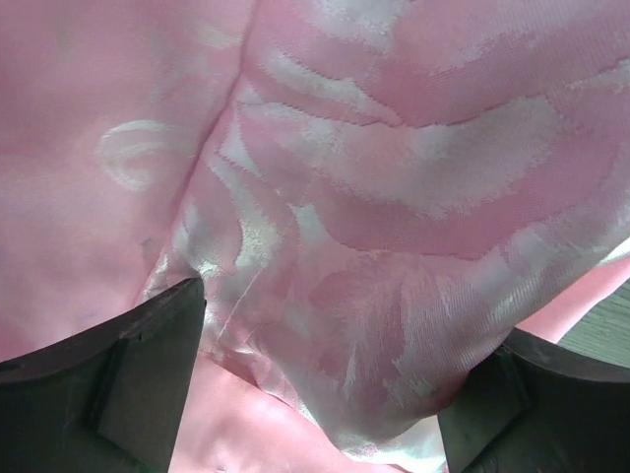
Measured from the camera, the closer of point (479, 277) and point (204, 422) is point (479, 277).
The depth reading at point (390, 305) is 10.0 cm.
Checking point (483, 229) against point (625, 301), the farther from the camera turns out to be point (625, 301).
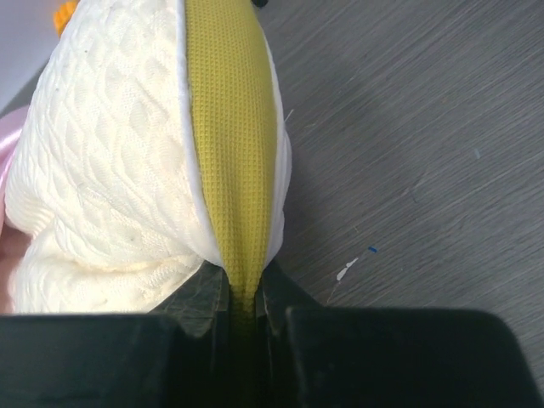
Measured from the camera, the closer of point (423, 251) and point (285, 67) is point (423, 251).
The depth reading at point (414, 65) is 33.8 cm.
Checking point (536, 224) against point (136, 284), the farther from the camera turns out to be point (536, 224).
